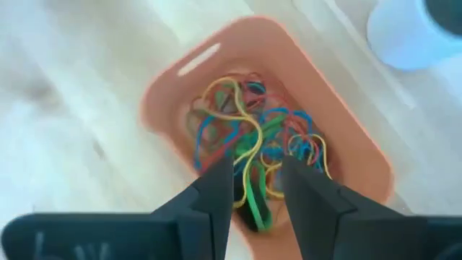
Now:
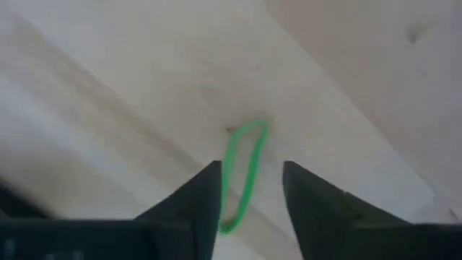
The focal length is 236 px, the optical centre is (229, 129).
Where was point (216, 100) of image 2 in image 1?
out of view
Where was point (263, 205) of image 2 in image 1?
out of view
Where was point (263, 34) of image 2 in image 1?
out of view
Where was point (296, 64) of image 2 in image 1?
out of view
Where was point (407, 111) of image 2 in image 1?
out of view
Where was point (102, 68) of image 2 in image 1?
out of view
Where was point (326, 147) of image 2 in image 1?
out of view
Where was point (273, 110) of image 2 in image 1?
out of view
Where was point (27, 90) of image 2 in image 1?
out of view
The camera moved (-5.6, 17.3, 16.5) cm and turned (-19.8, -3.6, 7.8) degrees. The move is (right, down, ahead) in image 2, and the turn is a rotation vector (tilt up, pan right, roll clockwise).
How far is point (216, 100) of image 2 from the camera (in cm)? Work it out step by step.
Match in image 1: out of view, so can't triangulate
Depth by eye ≈ 14.6 cm
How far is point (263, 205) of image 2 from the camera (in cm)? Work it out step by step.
Match in image 1: out of view, so can't triangulate
Depth by eye ≈ 16.8 cm
